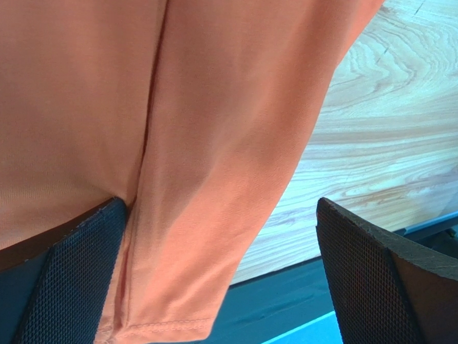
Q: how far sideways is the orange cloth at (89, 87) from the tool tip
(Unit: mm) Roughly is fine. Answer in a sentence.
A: Relative to the jaws, the side-to-side position of the orange cloth at (89, 87) is 45 mm left.
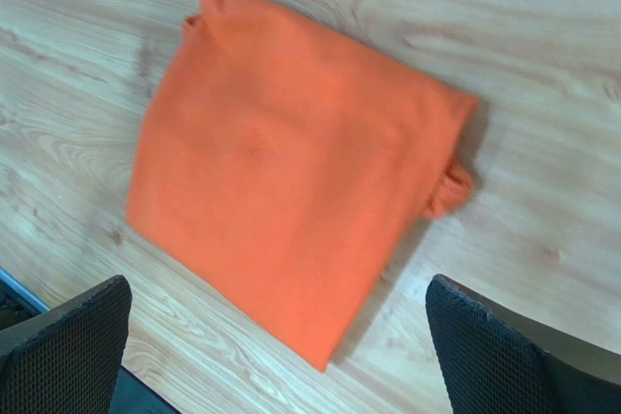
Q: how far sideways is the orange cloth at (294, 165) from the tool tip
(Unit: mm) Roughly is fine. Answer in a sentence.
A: Relative to the jaws, the side-to-side position of the orange cloth at (294, 165) is 8 mm right.
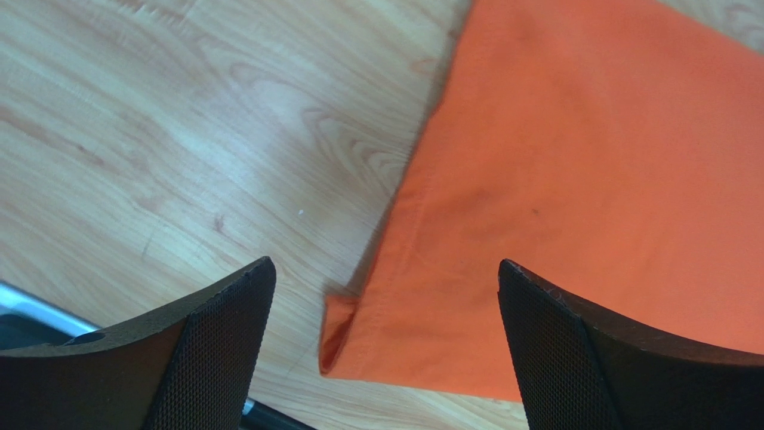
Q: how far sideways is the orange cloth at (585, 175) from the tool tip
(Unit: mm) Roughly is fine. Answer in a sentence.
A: Relative to the jaws, the side-to-side position of the orange cloth at (585, 175) is 128 mm right.
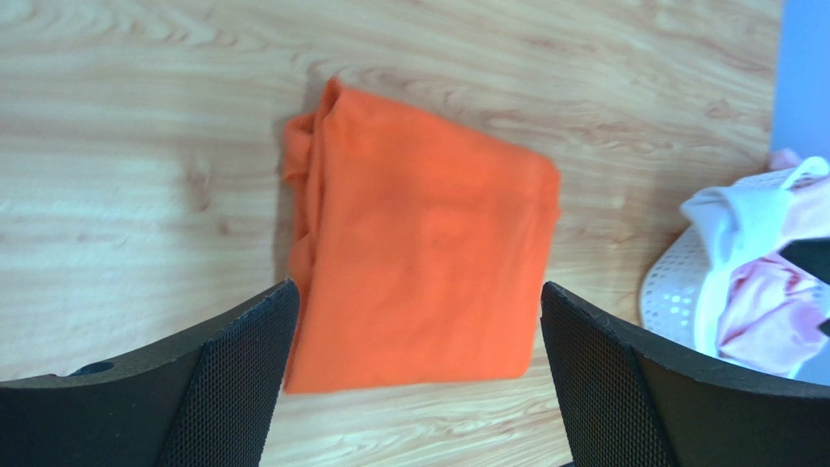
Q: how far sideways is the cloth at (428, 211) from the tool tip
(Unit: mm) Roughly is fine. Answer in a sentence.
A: Relative to the jaws, the side-to-side position of the cloth at (428, 211) is 5 mm right.
